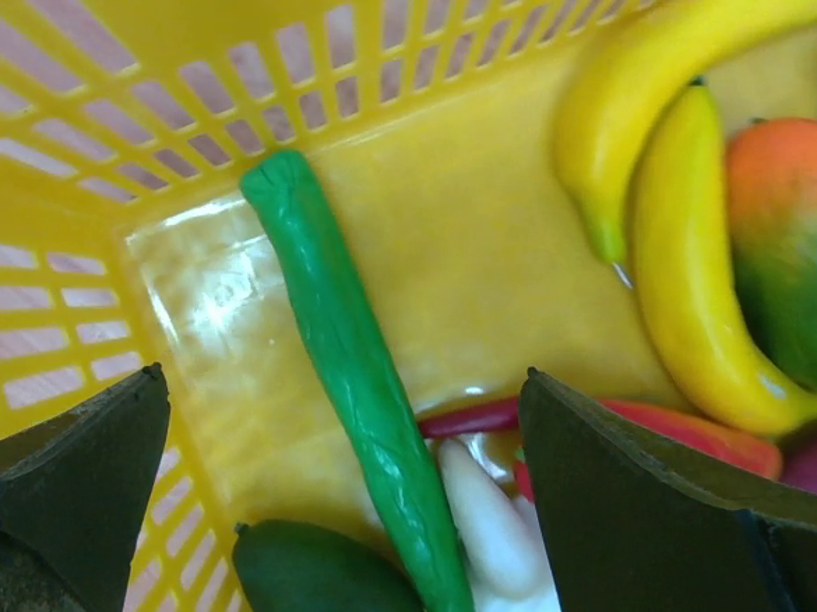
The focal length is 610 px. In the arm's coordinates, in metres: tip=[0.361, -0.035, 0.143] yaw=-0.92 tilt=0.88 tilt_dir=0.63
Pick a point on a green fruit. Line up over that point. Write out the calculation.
Green fruit: pixel (327, 593)
Spot straight below the gripper: (337, 352)
Gap right in the image ≈ -0.003 m
Gap up in the image ≈ -0.091 m
Image right, in the arm's axes = (cos(yaw), sin(yaw)) = (cos(-0.92), sin(-0.92)) = (0.606, -0.796)
Image up, in the arm's axes = (-sin(yaw), cos(yaw)) = (0.796, 0.606)
Move = gap right · image right + gap up · image up = -0.003 · (0.606, -0.796) + (-0.091) · (0.796, 0.606) = (-0.074, -0.053) m
Goal = tip + move = (0.361, -0.035) + (-0.074, -0.053) = (0.287, -0.088) m
Length of the move = √((-0.074)² + (-0.053)²) = 0.091 m
Lined up to begin with (within 0.02 m)? 0.091 ≥ 0.02, so no
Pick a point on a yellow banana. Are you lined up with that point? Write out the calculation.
Yellow banana: pixel (726, 376)
Spot straight below the gripper: (337, 352)
Gap right in the image ≈ 0.162 m
Gap up in the image ≈ -0.009 m
Image right, in the arm's axes = (cos(yaw), sin(yaw)) = (cos(-0.92), sin(-0.92)) = (0.606, -0.796)
Image up, in the arm's axes = (-sin(yaw), cos(yaw)) = (0.796, 0.606)
Move = gap right · image right + gap up · image up = 0.162 · (0.606, -0.796) + (-0.009) · (0.796, 0.606) = (0.091, -0.134) m
Goal = tip + move = (0.361, -0.035) + (0.091, -0.134) = (0.452, -0.169) m
Length of the move = √(0.091² + (-0.134)²) = 0.162 m
Lined up (within 0.02 m)? 0.162 ≥ 0.02, so no
